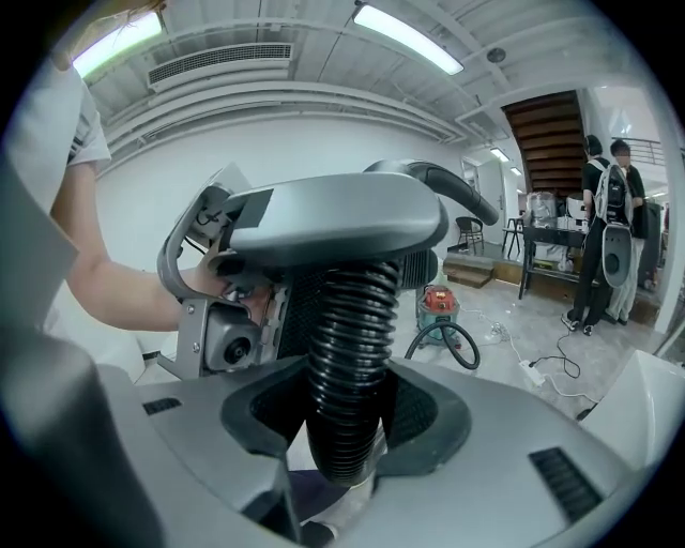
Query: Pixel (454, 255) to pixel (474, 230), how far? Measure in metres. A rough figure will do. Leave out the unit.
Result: 0.6
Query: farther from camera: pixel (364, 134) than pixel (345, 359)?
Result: yes
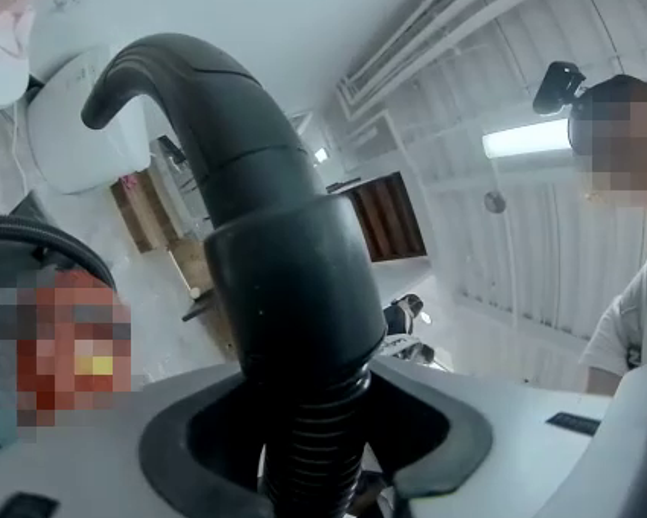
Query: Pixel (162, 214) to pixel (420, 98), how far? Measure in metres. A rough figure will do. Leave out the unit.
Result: 2.8
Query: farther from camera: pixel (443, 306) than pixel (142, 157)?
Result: yes
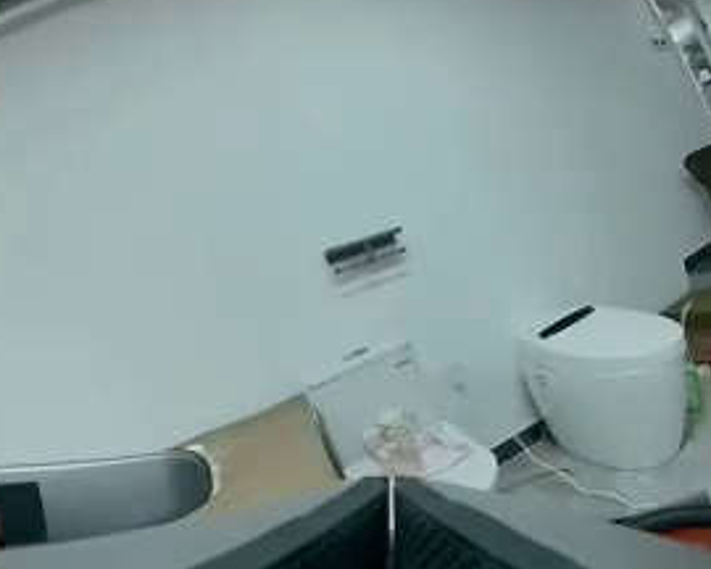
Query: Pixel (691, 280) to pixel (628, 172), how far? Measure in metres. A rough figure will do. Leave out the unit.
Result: 0.8
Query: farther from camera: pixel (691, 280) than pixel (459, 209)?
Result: yes
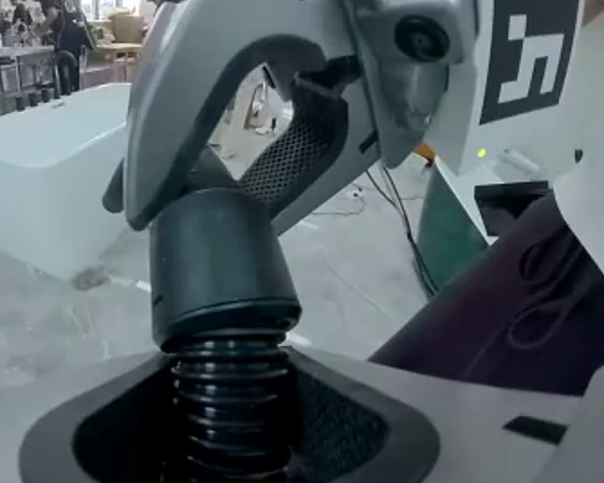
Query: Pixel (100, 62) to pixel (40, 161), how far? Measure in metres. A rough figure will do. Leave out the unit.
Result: 5.0
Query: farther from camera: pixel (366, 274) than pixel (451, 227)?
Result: yes
